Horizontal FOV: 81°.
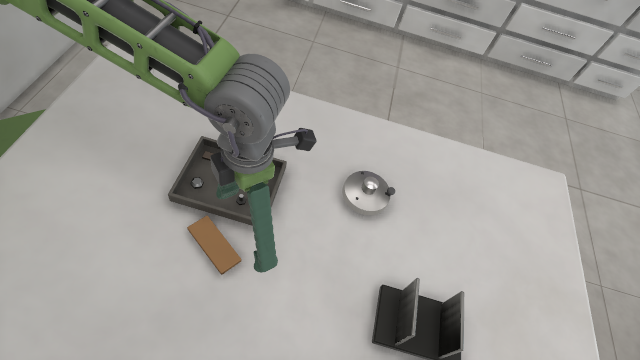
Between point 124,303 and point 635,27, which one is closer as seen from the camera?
point 124,303

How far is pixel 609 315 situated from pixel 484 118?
4.116 ft

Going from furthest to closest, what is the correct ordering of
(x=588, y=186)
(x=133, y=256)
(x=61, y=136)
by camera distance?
(x=588, y=186), (x=61, y=136), (x=133, y=256)

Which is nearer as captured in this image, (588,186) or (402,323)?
(402,323)

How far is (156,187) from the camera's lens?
0.85 metres

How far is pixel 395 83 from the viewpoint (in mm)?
2441

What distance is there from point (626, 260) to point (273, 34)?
2440 mm

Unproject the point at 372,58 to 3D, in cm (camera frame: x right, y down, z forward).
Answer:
(35.7, -82.7, 254.4)

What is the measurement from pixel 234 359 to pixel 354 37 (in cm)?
239.9

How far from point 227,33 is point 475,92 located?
169.6 cm

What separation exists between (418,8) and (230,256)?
91.53 inches

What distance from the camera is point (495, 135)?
2333 millimetres

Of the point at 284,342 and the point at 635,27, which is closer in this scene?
the point at 284,342

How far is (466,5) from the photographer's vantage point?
2.38 metres

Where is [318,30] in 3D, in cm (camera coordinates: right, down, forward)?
(-1.0, -104.4, 261.2)

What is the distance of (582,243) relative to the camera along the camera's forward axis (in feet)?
6.51

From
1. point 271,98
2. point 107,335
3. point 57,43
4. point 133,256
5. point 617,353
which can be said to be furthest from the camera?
point 57,43

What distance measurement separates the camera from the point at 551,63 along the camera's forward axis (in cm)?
257.9

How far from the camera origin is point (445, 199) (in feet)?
3.20

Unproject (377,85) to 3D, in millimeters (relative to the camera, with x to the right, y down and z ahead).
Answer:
(369, -606, 2400)

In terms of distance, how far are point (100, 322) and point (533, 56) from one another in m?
2.88

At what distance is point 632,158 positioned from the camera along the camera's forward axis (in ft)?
8.01

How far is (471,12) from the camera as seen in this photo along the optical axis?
2.43 metres
